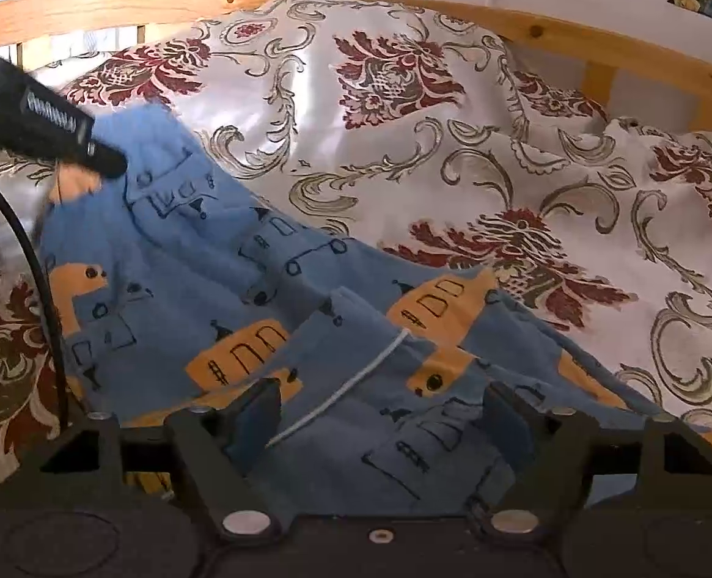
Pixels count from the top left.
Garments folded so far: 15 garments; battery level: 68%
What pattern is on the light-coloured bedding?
Dark red flowers and curling scrolls
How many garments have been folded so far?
So far, 15 garments have been folded.
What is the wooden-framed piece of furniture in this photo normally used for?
Sleeping on
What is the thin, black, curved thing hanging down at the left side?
A cable
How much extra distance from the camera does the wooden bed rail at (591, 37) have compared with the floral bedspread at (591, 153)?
15.6 cm.
